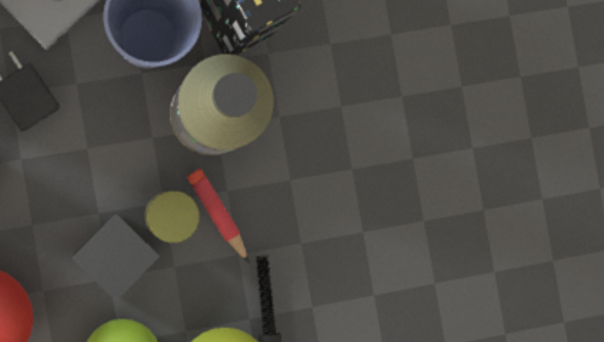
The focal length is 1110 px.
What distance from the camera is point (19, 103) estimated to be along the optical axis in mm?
889

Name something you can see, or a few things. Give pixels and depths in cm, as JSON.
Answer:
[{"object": "bolt", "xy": [266, 304], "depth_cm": 92.4}, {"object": "cylinder", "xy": [172, 216], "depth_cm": 86.1}]

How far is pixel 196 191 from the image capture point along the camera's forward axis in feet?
3.017

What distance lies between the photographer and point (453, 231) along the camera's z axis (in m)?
0.968

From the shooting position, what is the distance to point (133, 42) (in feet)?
3.015

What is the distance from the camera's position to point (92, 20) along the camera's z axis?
0.917 meters
